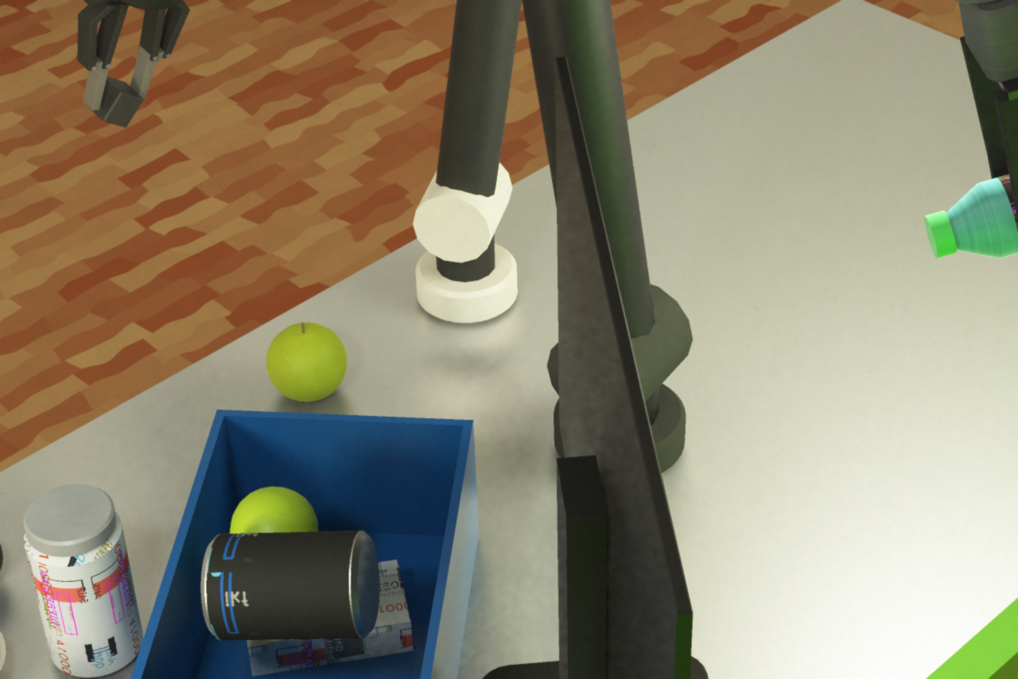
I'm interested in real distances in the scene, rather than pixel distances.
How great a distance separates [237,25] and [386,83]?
0.362m

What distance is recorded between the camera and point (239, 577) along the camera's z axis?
1.382 meters

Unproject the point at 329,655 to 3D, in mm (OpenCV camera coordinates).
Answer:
(-134, 235, 1513)

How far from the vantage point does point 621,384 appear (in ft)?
3.663

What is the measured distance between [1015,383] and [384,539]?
0.570 m

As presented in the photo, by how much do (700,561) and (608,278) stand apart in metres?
0.489

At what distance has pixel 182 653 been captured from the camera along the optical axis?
4.807ft

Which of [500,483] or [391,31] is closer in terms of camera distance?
[500,483]

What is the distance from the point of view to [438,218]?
5.876ft

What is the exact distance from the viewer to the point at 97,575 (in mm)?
1454

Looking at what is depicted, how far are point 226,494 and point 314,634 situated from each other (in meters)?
0.230

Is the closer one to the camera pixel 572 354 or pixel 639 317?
pixel 572 354

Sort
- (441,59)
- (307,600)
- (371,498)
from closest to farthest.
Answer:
(307,600), (371,498), (441,59)

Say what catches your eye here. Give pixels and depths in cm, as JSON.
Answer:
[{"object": "can", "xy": [290, 585], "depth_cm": 137.5}, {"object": "block", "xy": [118, 102], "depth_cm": 183.4}]

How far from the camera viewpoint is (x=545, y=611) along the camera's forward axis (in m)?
1.561

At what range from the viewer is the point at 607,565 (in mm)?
1275

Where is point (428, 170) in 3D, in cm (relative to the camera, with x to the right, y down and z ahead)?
(-13.2, -27.7, 333.4)

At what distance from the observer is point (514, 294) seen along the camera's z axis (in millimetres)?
1865
